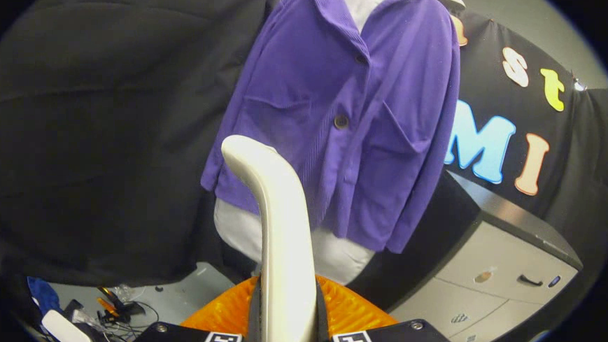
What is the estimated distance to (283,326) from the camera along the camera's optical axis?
0.267 feet

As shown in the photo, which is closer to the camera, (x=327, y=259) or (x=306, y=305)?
(x=306, y=305)

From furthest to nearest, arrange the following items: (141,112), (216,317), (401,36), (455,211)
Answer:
(141,112), (455,211), (401,36), (216,317)

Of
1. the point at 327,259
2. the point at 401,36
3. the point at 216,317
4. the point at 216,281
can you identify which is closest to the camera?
the point at 216,317

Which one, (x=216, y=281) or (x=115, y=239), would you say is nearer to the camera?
(x=115, y=239)

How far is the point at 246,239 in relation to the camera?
451 mm

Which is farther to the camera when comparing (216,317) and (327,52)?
(327,52)

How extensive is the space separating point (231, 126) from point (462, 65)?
38.31 inches

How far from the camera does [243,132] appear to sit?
40.5 centimetres

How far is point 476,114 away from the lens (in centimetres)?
71.2

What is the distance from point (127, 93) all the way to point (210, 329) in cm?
85.7

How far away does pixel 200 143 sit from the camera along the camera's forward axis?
88.1 centimetres

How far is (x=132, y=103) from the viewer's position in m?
0.608

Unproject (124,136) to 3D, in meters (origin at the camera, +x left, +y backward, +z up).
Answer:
(0.634, -0.625, 0.149)

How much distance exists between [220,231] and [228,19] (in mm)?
953

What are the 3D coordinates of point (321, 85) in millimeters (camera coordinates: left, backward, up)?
(-31, -355, 162)

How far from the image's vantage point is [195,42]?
0.684 m

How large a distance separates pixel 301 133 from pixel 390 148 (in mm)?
147

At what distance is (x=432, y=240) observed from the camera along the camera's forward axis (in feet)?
1.228

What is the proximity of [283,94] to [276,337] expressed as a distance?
0.383 metres

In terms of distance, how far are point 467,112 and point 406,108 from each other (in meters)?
0.663

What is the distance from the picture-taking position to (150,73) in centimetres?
61.3

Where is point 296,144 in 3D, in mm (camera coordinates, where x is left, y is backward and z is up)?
(12, -381, 51)
